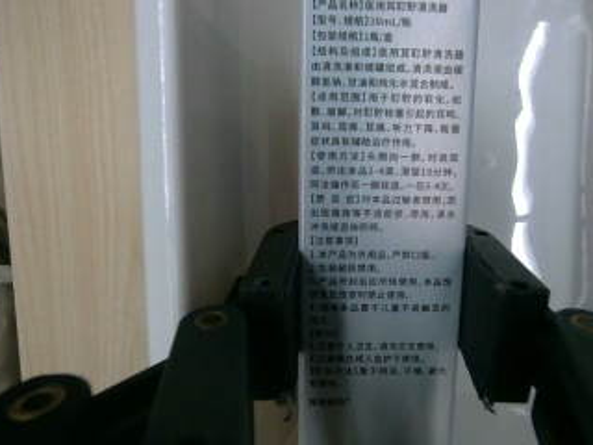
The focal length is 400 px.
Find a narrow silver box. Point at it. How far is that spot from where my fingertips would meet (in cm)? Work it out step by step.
Where the fingertips would meet: pixel (366, 245), depth ≈ 11.2 cm
Narrow silver box: pixel (378, 139), depth ≈ 8.2 cm
Forward = object depth − fingertip depth = 8.2 − 11.2 = -3.0 cm
Right of the fingertips ≈ 0.0 cm
Down from the fingertips ≈ -2.3 cm
Total distance = √(forward² + right² + down²) = √((-3.0)² + 0.0² + (-2.3)²) = 3.8 cm
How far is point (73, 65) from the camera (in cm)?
20.2
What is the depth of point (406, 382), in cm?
8.7
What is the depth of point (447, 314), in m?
0.085
